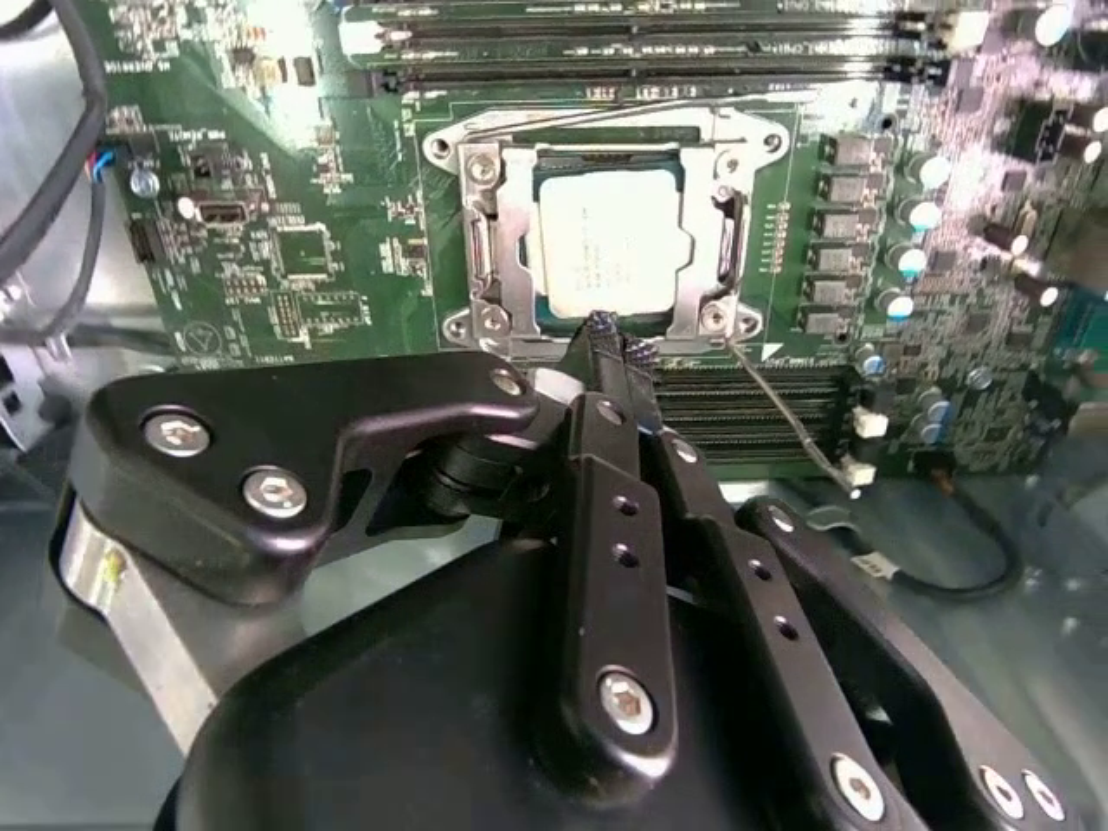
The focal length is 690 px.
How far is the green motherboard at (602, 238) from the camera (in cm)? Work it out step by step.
Actual size ≈ 28.0 cm
Endpoints: (132, 238), (1095, 238)
Size in pixels = 1095 − 132 = 963 px
Depth = focal length × actual size ÷ size in pixels = 690 × 28.0 ÷ 963 = 20.1 cm
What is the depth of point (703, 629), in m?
0.087
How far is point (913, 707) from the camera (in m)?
0.089
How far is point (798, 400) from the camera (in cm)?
23.3
